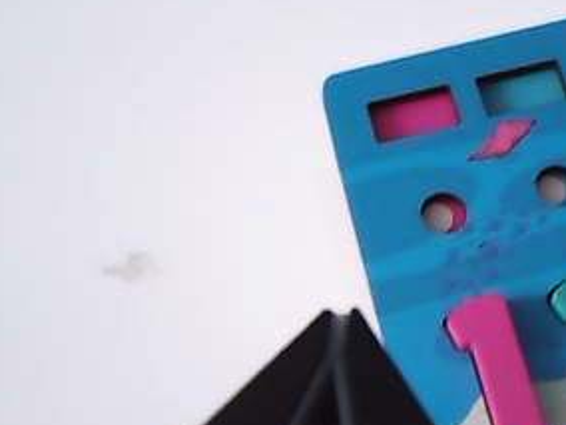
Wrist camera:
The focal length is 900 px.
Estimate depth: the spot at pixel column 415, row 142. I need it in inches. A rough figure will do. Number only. 9
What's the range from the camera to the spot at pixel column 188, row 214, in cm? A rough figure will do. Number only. 32
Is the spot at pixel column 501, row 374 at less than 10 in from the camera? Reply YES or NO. YES
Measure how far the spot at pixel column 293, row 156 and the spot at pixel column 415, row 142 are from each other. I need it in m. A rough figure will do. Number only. 0.10
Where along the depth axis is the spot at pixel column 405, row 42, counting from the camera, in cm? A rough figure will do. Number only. 37
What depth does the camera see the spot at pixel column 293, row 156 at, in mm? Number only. 330
